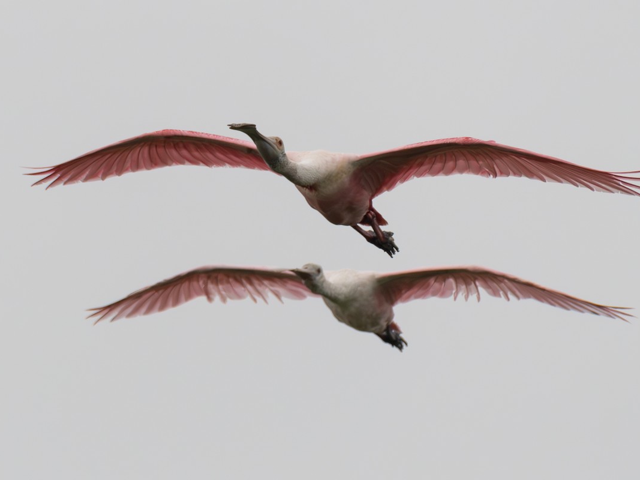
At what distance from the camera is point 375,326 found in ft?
71.4

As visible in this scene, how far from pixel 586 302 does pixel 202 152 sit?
5.79m

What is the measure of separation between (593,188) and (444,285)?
209cm

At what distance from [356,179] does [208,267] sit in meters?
2.09

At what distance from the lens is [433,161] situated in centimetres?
2225

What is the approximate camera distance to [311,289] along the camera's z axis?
2084 centimetres

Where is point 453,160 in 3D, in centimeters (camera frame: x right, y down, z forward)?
(164, -97, 2212)

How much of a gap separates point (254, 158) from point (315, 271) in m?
2.93

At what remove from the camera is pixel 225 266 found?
21773 millimetres

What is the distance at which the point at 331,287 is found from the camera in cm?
2094

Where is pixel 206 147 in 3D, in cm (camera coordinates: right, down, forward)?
(-145, -118, 2316)

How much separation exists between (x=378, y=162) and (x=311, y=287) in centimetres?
207

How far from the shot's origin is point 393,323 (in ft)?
73.7

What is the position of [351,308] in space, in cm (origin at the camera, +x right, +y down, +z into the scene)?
(37, 80, 2119)

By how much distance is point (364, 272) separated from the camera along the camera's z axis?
70.0 feet

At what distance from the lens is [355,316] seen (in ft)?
70.0

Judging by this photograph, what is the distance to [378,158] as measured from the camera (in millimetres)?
21803

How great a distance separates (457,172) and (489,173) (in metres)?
0.43
